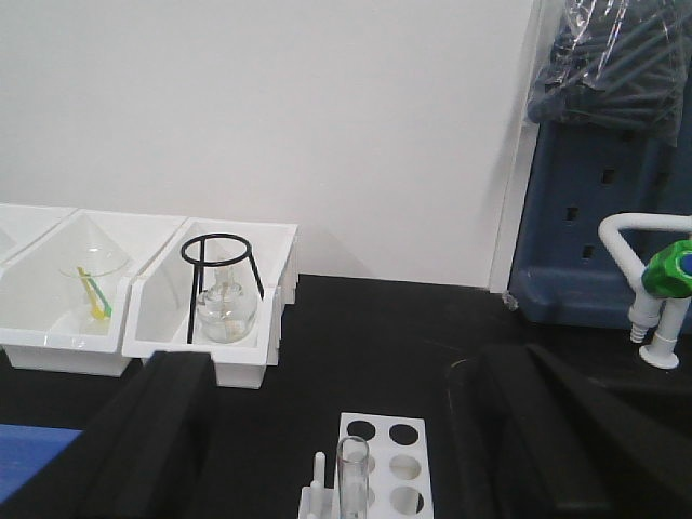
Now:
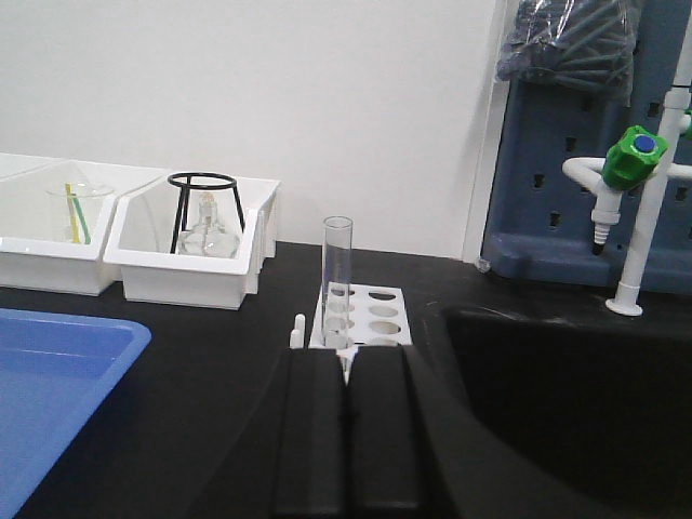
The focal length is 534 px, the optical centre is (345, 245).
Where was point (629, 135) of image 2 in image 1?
[676, 251]
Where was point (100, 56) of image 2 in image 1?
[100, 96]
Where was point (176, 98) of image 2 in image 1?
[184, 137]
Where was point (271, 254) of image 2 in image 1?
[292, 301]
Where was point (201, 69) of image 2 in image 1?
[207, 106]
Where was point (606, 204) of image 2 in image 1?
[643, 308]
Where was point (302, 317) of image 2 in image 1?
[322, 457]
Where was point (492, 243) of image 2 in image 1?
[520, 281]
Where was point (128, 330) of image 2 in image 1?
hidden
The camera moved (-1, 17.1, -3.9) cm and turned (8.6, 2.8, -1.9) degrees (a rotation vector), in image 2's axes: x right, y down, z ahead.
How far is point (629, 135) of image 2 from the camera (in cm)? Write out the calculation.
Same point in image 1: (676, 251)
Lens distortion: small
Corrected for the turn = (676, 251) rotated by (-8.6, -2.8, 1.9) degrees = (644, 341)
Shift in y = 341 - 135 = 206 px
Pixels from centre = 341 - 245 = 96 px
Depth = (focal length * move down - pixels from centre * move ahead) / shift = (534 * 17.1 - 96 * (-3.9)) / 206 = (9131.4 - (-374.4)) / 206 = 9505.8 / 206 = 46.1 cm
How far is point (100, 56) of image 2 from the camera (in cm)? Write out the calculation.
Same point in image 1: (100, 96)
Lens distortion: small
Corrected for the turn = (100, 96) rotated by (-8.6, -2.8, 1.9) degrees = (80, 169)
Shift in y = 169 - 56 = 113 px
Pixels from centre = 169 - 245 = -76 px
Depth = (focal length * move down - pixels from centre * move ahead) / shift = (534 * 17.1 - (-76) * (-3.9)) / 113 = (9131.4 - 296.4) / 113 = 8835 / 113 = 78.2 cm
